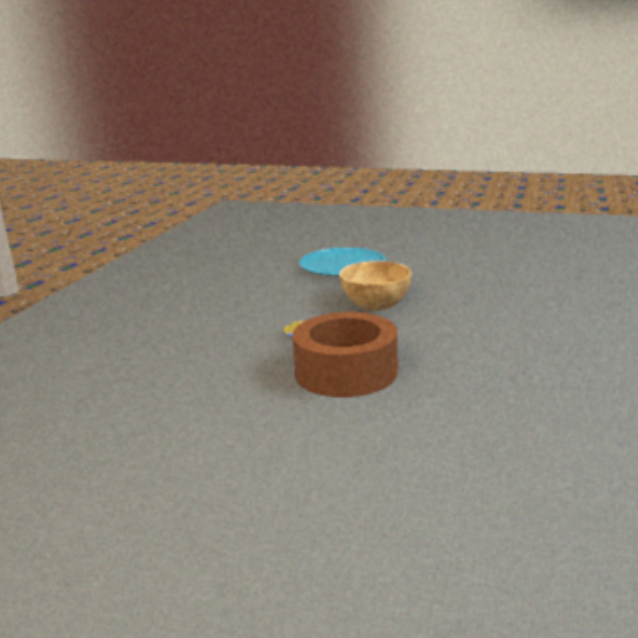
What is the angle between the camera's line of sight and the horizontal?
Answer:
23°
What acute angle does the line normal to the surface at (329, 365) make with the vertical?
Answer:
90°
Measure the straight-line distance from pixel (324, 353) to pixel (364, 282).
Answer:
29.0 centimetres
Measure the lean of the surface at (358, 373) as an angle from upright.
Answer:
0°
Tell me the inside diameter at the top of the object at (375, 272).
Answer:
8.8 centimetres
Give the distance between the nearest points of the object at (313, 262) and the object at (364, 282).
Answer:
6.1 centimetres
